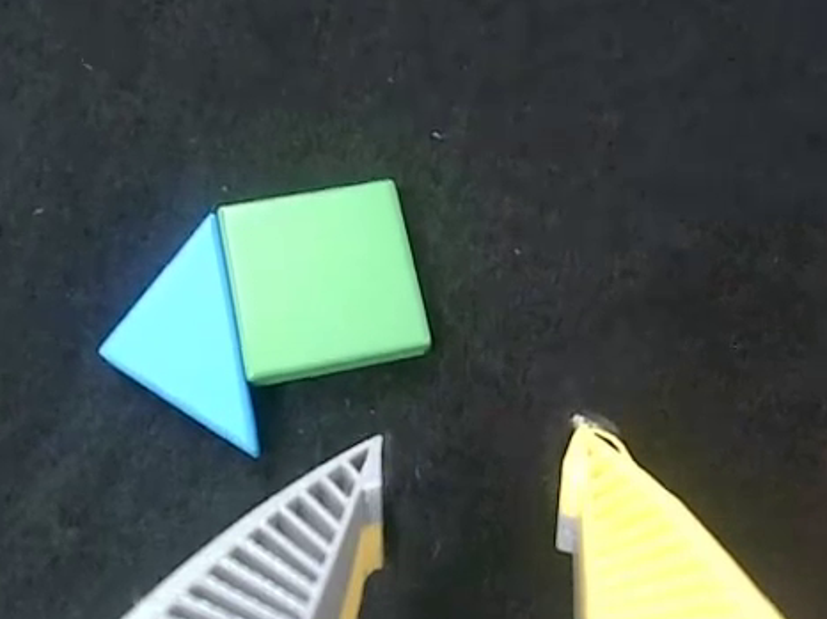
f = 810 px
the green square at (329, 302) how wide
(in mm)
About 34 mm
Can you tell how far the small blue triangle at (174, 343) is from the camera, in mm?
About 148 mm
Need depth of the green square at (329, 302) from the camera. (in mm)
About 152 mm
